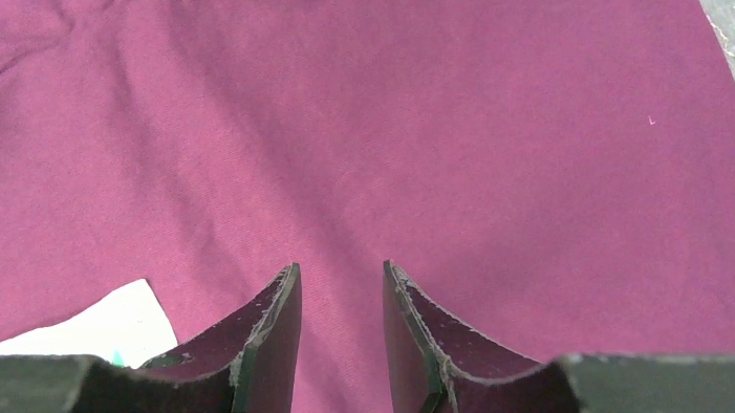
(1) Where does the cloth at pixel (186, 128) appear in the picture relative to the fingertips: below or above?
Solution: above
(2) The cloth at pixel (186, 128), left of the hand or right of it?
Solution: left
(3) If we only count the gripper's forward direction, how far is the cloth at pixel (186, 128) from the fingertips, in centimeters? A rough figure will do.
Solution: 10
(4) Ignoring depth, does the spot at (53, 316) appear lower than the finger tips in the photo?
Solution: yes
